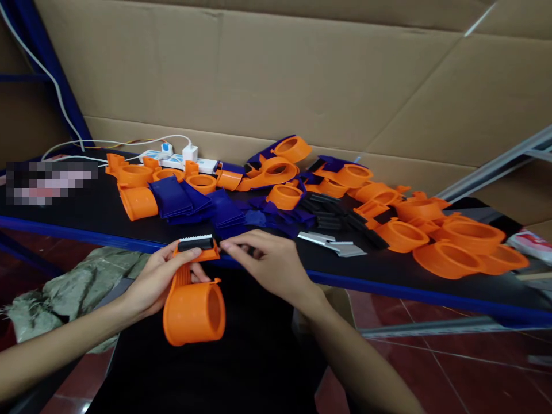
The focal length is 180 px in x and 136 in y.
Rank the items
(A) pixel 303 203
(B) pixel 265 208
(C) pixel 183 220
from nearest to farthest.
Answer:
1. (C) pixel 183 220
2. (B) pixel 265 208
3. (A) pixel 303 203

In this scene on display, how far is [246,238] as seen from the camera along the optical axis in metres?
0.252

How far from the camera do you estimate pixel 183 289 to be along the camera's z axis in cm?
20.6

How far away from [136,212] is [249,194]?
291mm

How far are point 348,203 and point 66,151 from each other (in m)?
0.843

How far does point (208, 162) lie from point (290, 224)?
0.323 meters

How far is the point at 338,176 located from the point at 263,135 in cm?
26.2

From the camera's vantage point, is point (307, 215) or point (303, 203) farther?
point (303, 203)

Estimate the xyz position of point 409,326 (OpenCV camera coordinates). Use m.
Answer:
(0.358, 0.448, 0.672)

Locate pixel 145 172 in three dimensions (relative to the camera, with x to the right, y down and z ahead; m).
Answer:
(-0.290, -0.105, 0.351)

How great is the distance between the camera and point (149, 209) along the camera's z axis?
280mm

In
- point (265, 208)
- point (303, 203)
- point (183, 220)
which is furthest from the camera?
point (303, 203)

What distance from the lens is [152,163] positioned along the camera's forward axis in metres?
0.389

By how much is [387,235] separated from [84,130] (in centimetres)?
83.7

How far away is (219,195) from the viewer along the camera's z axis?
1.298 ft

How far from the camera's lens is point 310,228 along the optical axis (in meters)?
0.434

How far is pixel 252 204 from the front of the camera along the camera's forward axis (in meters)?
0.436

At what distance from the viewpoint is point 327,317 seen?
255 millimetres

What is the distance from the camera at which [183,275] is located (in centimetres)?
24.3

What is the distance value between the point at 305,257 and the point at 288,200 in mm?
175

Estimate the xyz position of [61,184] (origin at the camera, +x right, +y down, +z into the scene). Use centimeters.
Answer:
(-46.7, -6.5, 29.1)

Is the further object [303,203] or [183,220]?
[303,203]
